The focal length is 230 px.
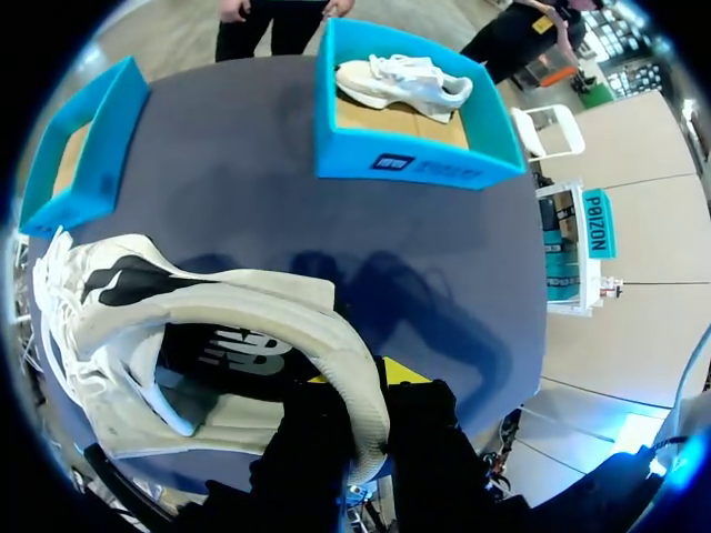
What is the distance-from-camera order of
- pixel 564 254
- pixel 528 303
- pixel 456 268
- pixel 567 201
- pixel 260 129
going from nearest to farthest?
1. pixel 260 129
2. pixel 456 268
3. pixel 528 303
4. pixel 567 201
5. pixel 564 254

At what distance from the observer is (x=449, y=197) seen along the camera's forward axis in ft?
1.474

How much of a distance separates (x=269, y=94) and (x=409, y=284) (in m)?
0.456

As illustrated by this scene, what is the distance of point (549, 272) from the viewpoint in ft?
3.986

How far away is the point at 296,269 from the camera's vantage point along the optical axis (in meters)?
0.345

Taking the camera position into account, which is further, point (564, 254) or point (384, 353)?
point (564, 254)

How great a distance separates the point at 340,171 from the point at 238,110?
0.244 metres

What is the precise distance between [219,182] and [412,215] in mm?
345

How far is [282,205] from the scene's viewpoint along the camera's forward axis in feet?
1.108

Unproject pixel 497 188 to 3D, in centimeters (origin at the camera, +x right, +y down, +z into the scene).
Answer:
(32.3, -21.7, 50.9)

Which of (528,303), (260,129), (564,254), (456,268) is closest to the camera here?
(260,129)

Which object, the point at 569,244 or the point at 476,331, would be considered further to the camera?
the point at 569,244

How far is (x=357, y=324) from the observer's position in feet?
1.241

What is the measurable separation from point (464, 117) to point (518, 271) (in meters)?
0.423

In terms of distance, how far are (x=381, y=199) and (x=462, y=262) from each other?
0.212 metres

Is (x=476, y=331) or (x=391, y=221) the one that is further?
(x=476, y=331)

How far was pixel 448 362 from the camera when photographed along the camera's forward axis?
1.461ft

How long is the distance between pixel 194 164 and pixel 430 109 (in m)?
0.475

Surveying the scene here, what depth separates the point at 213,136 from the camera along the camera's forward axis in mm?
288

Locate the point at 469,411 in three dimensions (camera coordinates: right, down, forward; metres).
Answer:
(0.245, 0.346, 0.473)

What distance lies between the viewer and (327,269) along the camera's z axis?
363 mm

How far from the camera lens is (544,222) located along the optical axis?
3.950ft

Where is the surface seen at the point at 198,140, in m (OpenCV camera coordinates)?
(-0.304, -0.234, 0.277)
